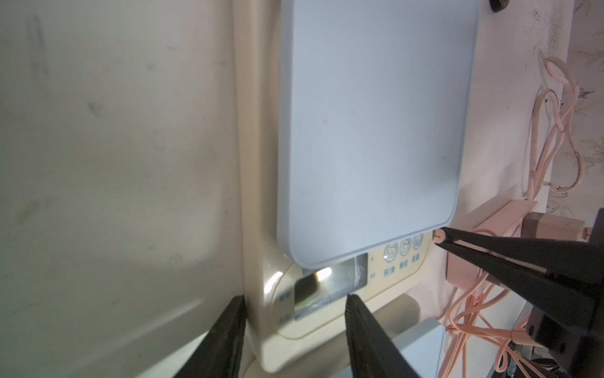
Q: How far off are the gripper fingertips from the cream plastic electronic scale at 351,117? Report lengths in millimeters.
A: 79 millimeters
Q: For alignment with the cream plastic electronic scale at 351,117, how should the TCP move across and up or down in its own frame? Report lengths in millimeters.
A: right by 20 millimeters, up by 74 millimeters
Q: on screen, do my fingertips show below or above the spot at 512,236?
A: below
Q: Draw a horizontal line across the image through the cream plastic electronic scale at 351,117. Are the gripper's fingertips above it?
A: no
